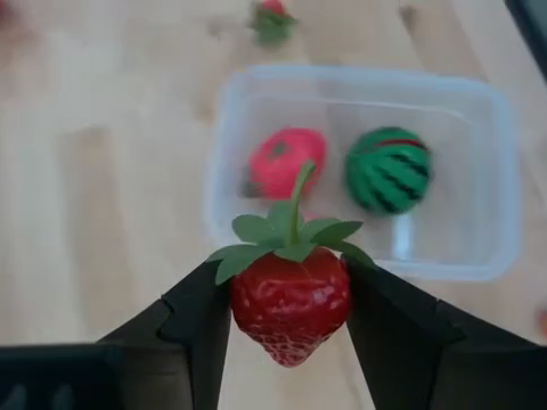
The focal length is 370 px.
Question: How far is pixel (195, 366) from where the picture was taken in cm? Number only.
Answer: 6.4

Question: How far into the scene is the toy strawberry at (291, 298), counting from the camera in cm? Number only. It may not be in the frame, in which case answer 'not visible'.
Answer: 8.7

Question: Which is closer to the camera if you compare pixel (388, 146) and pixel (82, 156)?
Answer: pixel (388, 146)

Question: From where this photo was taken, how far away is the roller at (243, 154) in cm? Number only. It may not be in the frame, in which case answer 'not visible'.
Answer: not visible

